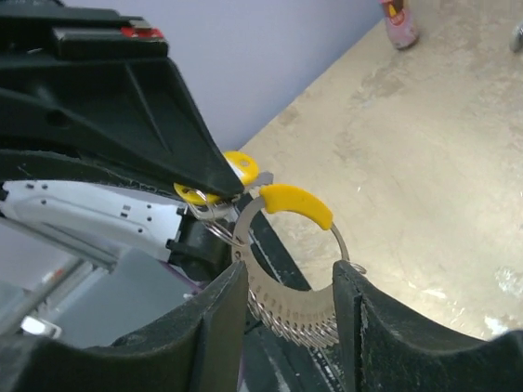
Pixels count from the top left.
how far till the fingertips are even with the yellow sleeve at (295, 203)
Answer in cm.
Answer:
6.8 cm forward.
